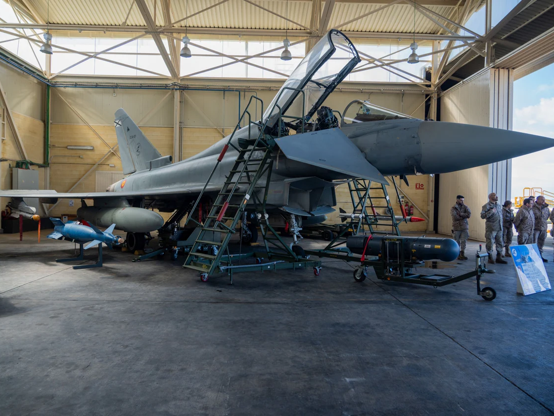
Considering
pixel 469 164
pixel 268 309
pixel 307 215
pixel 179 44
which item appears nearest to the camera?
pixel 268 309

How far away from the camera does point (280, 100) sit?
23.1 feet

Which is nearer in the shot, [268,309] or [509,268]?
[268,309]

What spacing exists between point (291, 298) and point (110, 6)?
16.7 m

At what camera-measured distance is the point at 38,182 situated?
53.3ft

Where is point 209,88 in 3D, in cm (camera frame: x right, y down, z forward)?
(-343, -607, 1751)

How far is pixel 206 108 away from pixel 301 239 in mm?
9323

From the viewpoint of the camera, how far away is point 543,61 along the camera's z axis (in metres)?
11.8

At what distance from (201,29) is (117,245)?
858 centimetres

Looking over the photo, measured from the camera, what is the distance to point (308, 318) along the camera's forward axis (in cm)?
420

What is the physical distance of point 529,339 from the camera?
142 inches

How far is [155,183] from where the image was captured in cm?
1054

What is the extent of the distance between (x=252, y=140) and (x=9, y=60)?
548 inches

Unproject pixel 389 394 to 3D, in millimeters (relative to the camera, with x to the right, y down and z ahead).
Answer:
(817, 1359, 2526)

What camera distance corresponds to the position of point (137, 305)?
465cm

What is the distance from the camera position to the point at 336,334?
3.71m

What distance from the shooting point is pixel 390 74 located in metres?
17.9

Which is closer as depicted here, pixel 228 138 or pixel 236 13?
pixel 228 138

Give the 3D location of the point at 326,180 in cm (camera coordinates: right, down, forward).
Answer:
(99, -56, 698)

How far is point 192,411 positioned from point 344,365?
1338mm

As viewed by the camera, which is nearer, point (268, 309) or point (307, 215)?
point (268, 309)

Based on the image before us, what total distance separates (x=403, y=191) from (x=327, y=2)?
10097mm

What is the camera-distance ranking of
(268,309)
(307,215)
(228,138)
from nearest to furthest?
(268,309)
(307,215)
(228,138)
